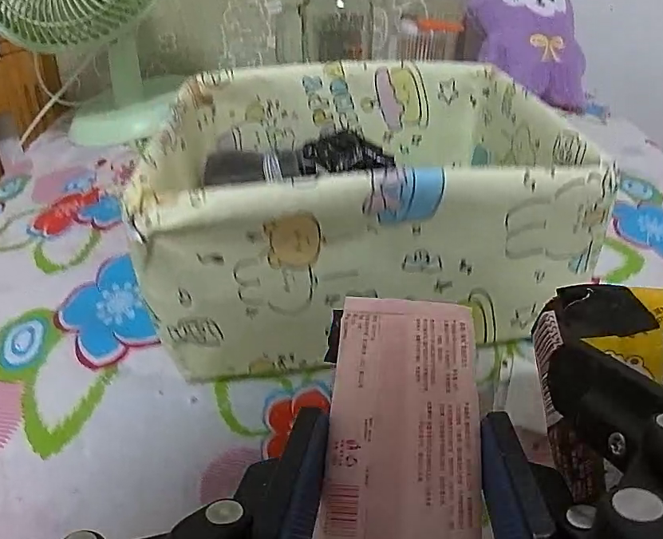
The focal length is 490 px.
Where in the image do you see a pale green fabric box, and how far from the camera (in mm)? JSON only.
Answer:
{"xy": [363, 255], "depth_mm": 181}

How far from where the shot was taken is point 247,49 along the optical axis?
0.593 m

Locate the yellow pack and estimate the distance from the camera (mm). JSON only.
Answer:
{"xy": [658, 331], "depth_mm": 108}

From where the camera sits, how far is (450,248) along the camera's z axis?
18.2 centimetres

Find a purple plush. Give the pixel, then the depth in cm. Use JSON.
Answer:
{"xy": [530, 16], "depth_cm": 47.4}

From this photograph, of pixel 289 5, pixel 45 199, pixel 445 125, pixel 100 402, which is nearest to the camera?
pixel 100 402

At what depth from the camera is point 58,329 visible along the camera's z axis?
0.253 meters

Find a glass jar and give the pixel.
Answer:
[339,16]

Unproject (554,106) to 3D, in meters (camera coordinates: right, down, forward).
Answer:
(0.254, -0.195, 0.510)

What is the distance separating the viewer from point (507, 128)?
26.3 cm

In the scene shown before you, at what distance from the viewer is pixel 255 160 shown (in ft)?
0.809

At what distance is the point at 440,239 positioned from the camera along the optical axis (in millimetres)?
180

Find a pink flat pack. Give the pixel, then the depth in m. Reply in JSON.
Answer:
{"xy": [395, 359], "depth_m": 0.129}

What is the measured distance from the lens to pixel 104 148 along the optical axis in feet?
1.490

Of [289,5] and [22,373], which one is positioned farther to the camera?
[289,5]

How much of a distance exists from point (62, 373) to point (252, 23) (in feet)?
1.656

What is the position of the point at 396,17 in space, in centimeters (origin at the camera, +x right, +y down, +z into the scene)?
(7.5, -33.1, 58.0)

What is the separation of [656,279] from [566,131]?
0.134m

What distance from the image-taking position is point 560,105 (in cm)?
50.4

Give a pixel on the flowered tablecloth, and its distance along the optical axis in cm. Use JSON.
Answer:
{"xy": [20, 455], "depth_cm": 18.9}

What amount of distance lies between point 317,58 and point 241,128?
0.732ft

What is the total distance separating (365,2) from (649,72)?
0.511 metres

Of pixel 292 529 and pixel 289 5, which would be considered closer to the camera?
pixel 292 529
